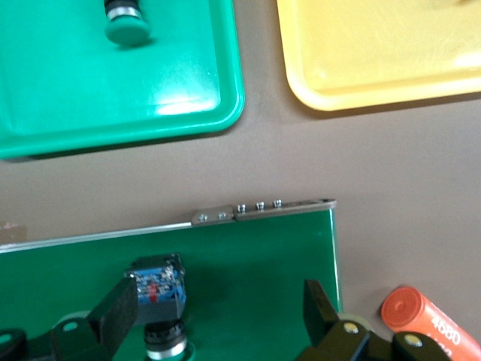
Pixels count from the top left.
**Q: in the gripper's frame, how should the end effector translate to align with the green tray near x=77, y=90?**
Move 0.146 m left and 0.133 m up to align with the green tray near x=77, y=90.

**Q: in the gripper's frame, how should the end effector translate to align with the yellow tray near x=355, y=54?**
Move 0.122 m right and 0.169 m up to align with the yellow tray near x=355, y=54.

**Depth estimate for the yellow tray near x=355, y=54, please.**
About 0.283 m from the camera.

